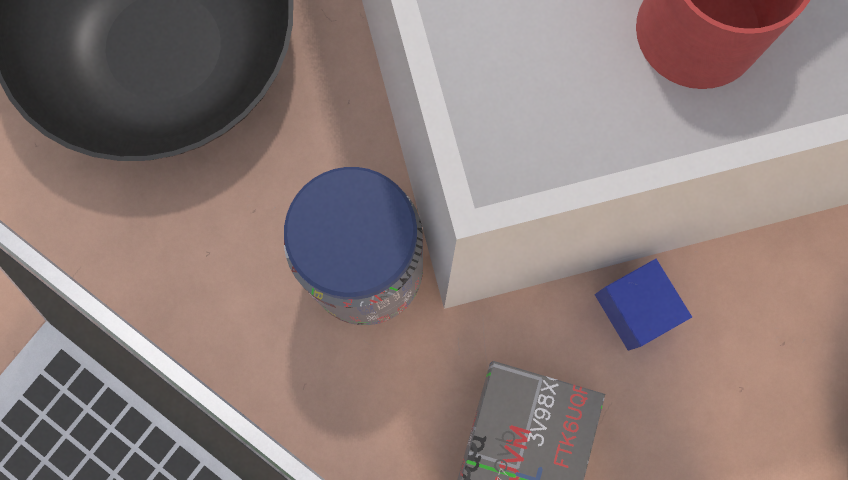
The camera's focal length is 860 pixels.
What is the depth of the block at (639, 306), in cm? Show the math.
Actual size ~ 4.2 cm
Opposite edges: (612, 323), (673, 287)
Size in the image = sqrt((673 - 612)**2 + (323 - 287)**2) = 71 px
Distance = focal length * actual size / size in the image = 860 * 4.2 / 71 = 50.9 cm
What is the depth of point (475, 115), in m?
0.565
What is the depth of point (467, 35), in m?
0.576
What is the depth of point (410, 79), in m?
0.351
